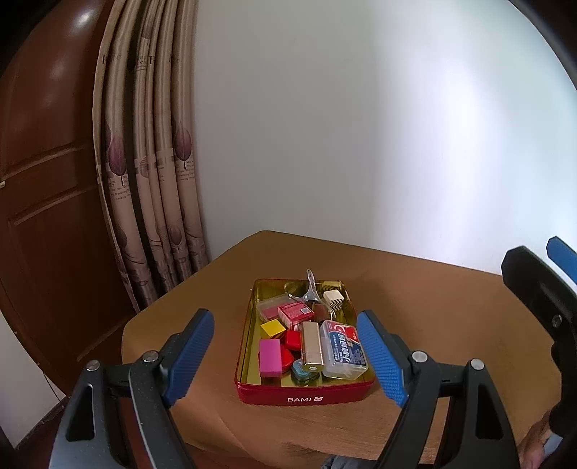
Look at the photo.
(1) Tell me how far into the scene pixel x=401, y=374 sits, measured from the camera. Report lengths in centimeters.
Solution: 6.7
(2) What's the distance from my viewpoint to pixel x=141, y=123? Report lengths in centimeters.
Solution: 54.8
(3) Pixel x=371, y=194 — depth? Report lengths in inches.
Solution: 24.7
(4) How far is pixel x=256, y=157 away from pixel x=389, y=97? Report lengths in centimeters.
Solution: 49.3
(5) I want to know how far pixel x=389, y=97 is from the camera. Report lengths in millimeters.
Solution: 468
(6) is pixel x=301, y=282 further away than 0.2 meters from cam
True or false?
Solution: true
